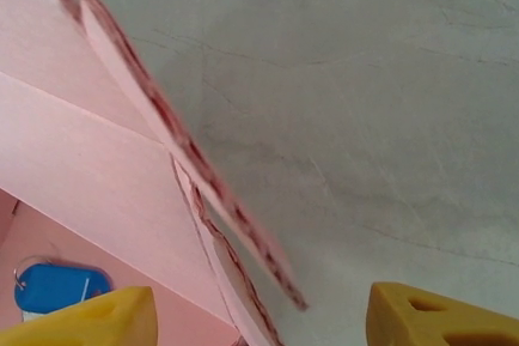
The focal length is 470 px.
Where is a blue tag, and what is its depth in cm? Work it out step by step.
Position in the image: (47, 287)
Opposite edges: (15, 297), (97, 270)
Size in pixels = √((97 − 15)² + (297 − 270)²) = 86 px
Physical size ≈ 4.3 cm
Distance = focal length × physical size ÷ size in pixels = 470 × 4.3 ÷ 86 = 23.5 cm
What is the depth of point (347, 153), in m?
0.195
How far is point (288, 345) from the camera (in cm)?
18.9
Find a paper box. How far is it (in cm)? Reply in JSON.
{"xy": [116, 168], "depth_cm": 10.2}
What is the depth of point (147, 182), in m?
0.099
